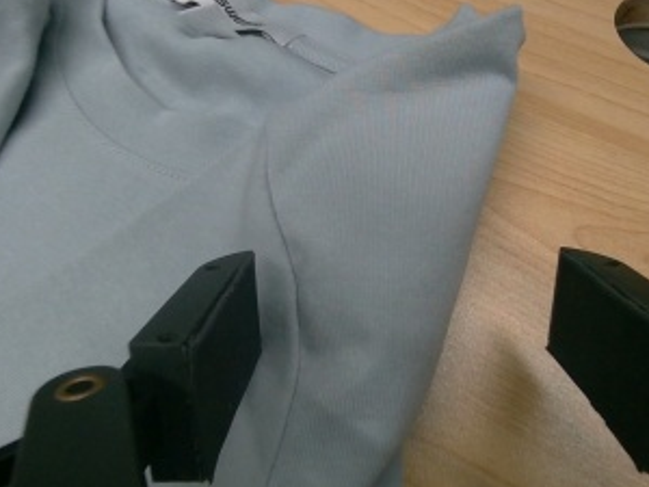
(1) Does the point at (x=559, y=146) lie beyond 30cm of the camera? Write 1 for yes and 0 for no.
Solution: 0
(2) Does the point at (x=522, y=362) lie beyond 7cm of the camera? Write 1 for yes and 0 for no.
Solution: 1
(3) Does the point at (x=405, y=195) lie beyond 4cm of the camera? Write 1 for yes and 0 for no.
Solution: 1
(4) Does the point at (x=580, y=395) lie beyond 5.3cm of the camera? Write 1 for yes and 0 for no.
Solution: 1
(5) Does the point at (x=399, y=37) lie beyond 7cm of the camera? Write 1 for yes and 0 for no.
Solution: 1
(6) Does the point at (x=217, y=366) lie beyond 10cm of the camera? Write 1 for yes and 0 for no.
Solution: 0
